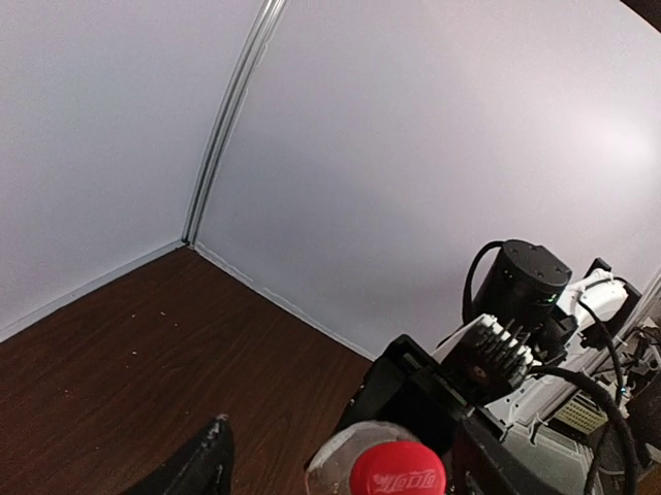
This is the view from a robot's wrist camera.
Prompt: The point at 442,138 is further than the point at 533,333 by how much?
Response: 38.5 centimeters

Prompt: What's farther from the viewpoint: the point at 35,265 or the point at 123,329?
Response: the point at 123,329

Prompt: distance the point at 533,333 and the point at 442,138
Response: 48.1 centimeters

